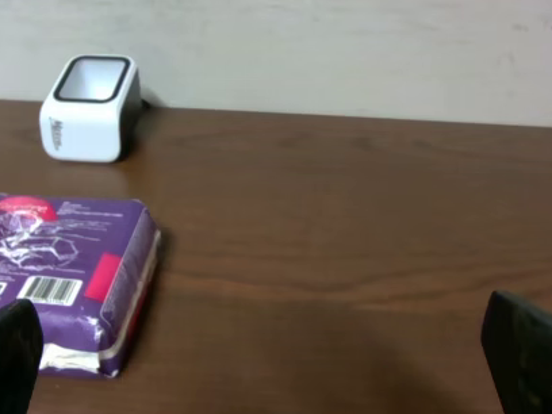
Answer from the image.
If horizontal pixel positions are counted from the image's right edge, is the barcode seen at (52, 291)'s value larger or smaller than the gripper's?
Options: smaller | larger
larger
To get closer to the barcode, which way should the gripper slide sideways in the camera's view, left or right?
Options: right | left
left
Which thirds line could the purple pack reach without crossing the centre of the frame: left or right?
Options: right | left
left
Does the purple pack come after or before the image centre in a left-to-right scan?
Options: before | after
before
